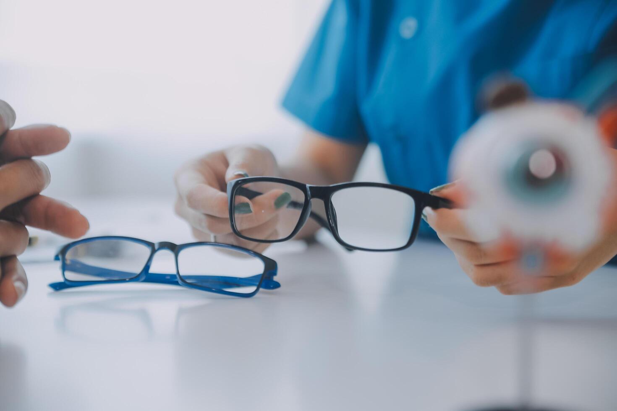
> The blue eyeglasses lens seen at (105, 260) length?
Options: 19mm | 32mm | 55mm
55mm
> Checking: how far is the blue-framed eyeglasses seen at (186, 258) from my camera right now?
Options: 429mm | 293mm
429mm
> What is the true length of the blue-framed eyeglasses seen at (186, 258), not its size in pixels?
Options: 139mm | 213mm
139mm
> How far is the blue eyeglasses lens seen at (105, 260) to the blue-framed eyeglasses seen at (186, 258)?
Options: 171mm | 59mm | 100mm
59mm
